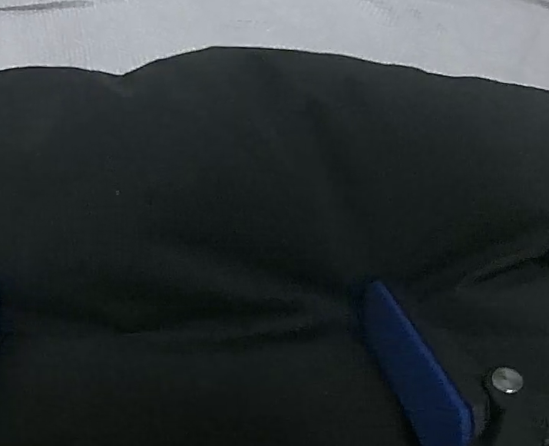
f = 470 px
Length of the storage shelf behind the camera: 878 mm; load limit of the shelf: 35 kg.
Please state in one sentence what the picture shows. The picture shows a close view of dark, creased fabric against a pale surface, with a blue gripper part and a round metal fastener at the lower right.
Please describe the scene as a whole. A large piece of dark, nearly black fabric fills most of the view, with a pale surface visible along the top. At the lower right, a blue gripper finger reaches in over the fabric, and a round metallic fastener is visible beside it.
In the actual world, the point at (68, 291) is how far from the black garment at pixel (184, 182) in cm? 4.0 cm
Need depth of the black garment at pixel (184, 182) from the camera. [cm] 11.6 cm
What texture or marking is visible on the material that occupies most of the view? It is plain, with soft folds and creases.
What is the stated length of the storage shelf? 878 mm
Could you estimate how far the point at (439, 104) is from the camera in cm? 13.9 cm
